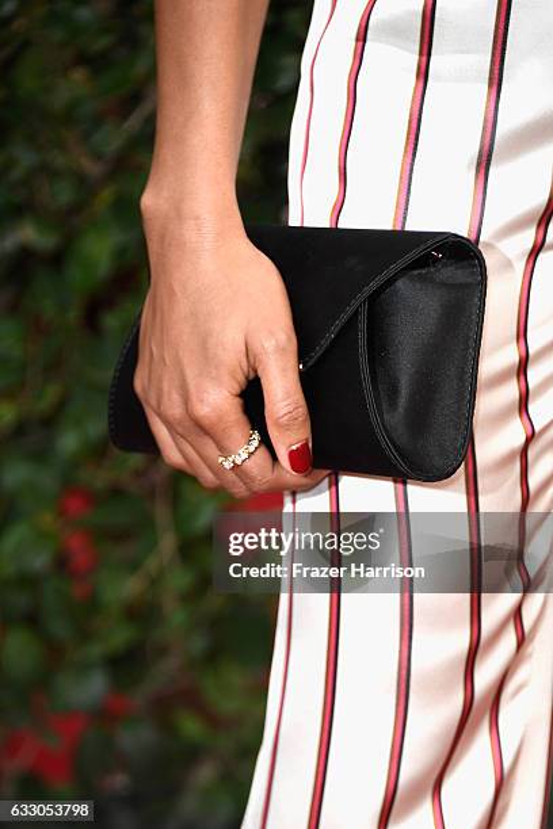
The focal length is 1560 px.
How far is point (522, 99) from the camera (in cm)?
88.9
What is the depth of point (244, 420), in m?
0.927
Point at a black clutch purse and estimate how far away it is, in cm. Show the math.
Location: (363, 350)
Edges: (109, 409), (483, 317)
Size in pixels = √((483 − 109)² + (409 − 317)²) = 385 px
True size ≈ 22.0 cm
Depth = focal length × true size / size in pixels = 1560 × 22.0 / 385 = 89.1 cm
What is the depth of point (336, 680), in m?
0.922
